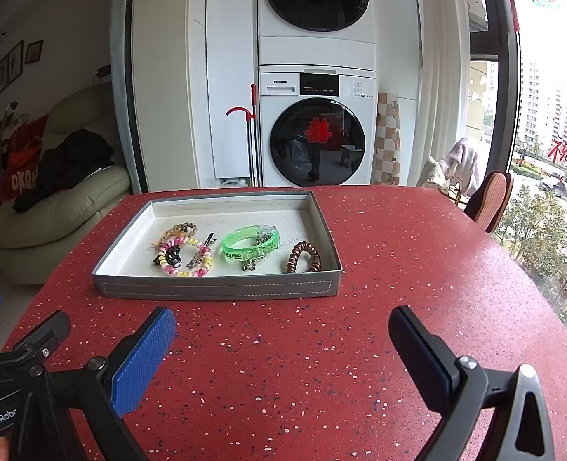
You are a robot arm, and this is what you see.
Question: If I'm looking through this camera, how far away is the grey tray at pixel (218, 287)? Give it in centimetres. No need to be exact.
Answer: Around 25 centimeters

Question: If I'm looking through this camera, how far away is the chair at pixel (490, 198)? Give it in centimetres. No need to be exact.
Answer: Around 62 centimeters

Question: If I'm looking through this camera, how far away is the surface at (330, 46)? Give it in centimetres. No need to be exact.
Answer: Around 97 centimeters

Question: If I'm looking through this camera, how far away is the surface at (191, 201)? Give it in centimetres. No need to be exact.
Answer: Around 42 centimeters

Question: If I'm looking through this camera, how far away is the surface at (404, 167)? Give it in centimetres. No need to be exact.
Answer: Around 144 centimeters

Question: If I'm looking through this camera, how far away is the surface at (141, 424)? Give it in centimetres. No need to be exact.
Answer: Around 13 centimeters

